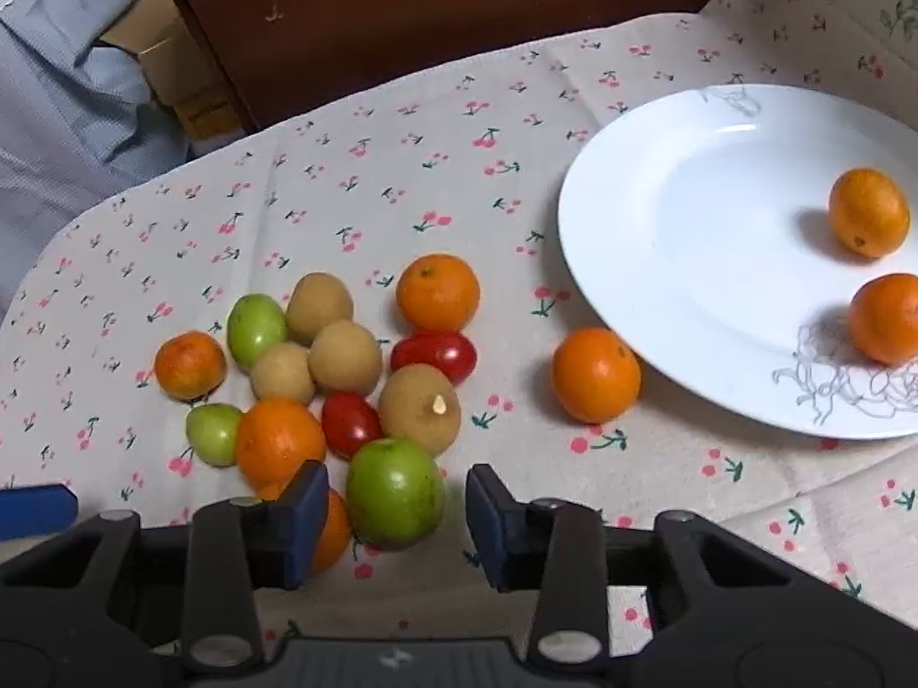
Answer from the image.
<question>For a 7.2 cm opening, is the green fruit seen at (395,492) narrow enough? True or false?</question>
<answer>true</answer>
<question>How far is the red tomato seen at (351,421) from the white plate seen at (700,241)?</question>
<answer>approximately 15.0 cm</answer>
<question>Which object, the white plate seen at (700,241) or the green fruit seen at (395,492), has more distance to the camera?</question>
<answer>the white plate</answer>
